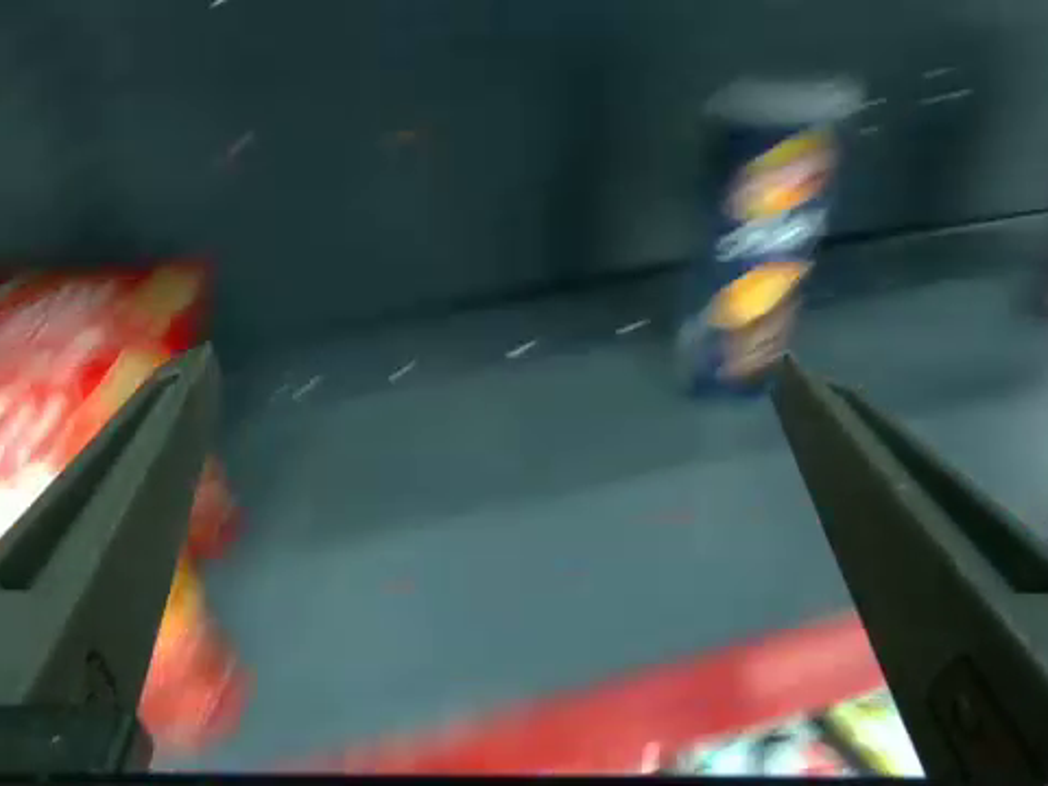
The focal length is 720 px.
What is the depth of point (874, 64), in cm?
53.8
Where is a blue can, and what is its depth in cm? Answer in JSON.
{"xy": [771, 118], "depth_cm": 39.6}
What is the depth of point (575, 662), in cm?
32.6
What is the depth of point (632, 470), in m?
0.447
